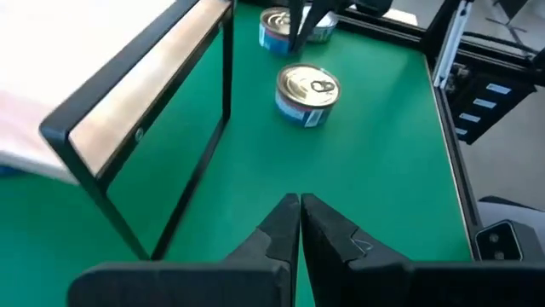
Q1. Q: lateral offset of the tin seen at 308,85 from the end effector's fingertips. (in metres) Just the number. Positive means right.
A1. +0.033

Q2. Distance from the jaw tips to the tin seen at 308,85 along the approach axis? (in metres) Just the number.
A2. 0.275

